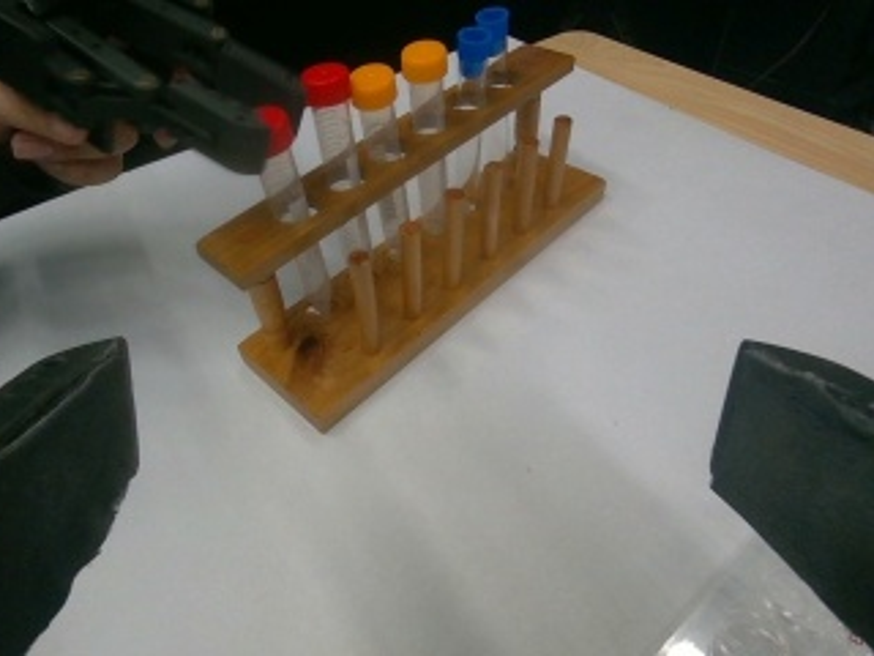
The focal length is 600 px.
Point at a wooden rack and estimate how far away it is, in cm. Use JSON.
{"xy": [326, 356], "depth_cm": 29.7}
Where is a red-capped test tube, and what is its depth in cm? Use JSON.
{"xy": [279, 179], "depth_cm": 24.5}
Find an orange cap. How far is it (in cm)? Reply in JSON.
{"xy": [372, 77], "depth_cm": 25.6}
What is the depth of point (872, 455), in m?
0.06
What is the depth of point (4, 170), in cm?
28.9
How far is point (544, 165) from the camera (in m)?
0.35
